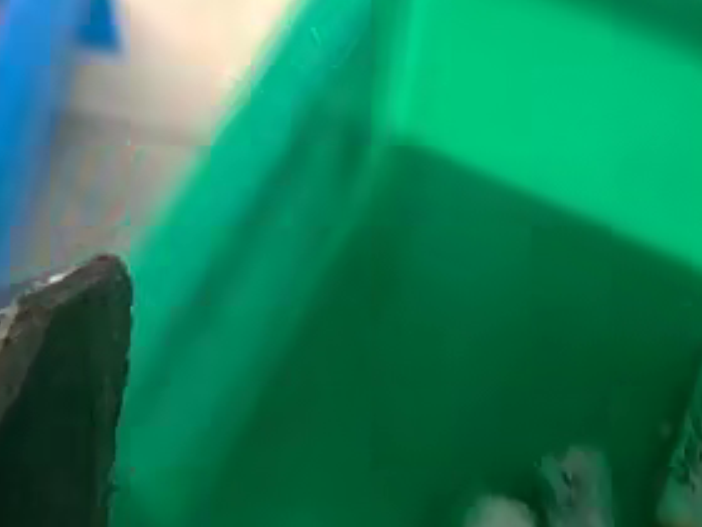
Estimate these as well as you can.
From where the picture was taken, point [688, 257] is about 0.223 metres away.
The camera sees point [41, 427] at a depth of 0.075 metres.
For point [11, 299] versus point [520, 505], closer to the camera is point [11, 299].
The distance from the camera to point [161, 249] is 0.138 metres.
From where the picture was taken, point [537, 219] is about 0.226 metres away.
